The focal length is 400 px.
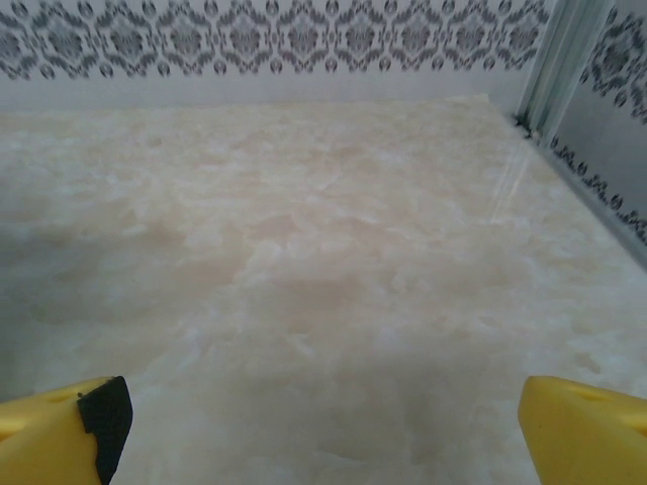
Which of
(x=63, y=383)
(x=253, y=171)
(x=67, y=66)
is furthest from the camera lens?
(x=67, y=66)

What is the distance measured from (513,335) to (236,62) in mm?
374

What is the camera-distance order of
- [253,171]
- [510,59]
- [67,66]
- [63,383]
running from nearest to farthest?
[63,383] → [253,171] → [67,66] → [510,59]

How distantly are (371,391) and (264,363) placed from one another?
2.33 inches

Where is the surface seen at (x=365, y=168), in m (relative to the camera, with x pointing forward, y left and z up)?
(0.357, -0.037, 0.071)

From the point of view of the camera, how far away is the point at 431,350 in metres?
0.22

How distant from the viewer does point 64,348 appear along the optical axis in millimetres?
221

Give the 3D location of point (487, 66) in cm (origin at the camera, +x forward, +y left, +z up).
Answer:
(44.5, -18.5, 20.4)

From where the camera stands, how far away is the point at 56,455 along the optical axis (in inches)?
2.75

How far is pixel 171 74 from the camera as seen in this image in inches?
16.64

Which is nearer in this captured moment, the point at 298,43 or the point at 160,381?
the point at 160,381

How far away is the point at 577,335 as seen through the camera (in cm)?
23.0

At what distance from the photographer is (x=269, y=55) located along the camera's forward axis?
0.42 m

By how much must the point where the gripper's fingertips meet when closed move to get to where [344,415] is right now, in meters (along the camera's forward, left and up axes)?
(0.102, -0.009, -0.048)

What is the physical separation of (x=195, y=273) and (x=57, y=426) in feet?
0.65

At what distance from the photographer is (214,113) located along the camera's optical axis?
43.2 centimetres

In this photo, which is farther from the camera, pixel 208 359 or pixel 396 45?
pixel 396 45

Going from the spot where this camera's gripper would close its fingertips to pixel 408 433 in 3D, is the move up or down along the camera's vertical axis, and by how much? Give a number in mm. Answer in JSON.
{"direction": "down", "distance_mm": 54}

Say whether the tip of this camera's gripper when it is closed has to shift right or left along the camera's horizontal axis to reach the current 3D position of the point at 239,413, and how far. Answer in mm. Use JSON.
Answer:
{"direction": "left", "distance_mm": 42}

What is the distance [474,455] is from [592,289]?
0.15 m

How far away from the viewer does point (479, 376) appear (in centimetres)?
21.1

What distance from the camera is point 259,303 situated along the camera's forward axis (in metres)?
0.25

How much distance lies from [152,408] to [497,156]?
350 millimetres

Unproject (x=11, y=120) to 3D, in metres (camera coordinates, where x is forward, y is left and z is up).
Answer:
(0.417, 0.330, 0.134)

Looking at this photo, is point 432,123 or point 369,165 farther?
point 432,123

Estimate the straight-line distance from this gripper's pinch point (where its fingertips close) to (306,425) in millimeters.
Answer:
111

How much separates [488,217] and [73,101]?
0.44m
